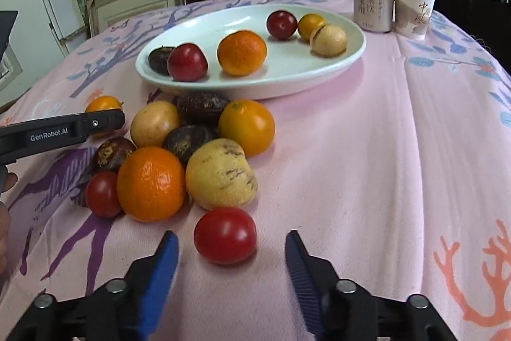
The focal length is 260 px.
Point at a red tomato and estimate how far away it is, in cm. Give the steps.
Location: (225, 235)
Opposite edges: (193, 236), (257, 236)
Span in pixels = 257 - 193 = 64 px
True span ≈ 3.2 cm
Depth = focal length × true span / span in pixels = 260 × 3.2 / 64 = 13.0 cm
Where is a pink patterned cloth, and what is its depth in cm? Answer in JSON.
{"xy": [420, 158], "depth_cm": 14.9}
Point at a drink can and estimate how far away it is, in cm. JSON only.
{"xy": [372, 1], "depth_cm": 27.4}
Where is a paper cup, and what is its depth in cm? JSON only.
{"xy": [415, 7], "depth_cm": 24.3}
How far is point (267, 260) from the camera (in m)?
0.130
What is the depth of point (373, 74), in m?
0.228
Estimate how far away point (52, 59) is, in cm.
108.5
